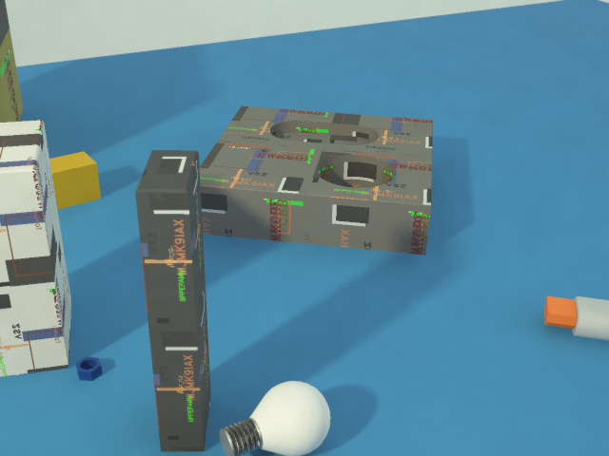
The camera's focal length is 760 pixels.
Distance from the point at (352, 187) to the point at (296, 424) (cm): 17.8
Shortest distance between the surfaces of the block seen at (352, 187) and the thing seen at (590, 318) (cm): 7.4
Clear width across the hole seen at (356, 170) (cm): 4.6
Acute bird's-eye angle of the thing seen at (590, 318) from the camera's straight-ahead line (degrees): 78
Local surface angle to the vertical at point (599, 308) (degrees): 89
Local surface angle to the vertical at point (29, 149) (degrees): 90
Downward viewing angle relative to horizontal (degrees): 29
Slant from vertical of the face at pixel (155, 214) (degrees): 0
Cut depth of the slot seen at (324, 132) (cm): 0.8
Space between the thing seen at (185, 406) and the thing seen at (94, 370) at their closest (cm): 3.4
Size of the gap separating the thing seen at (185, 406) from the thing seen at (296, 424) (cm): 0.8
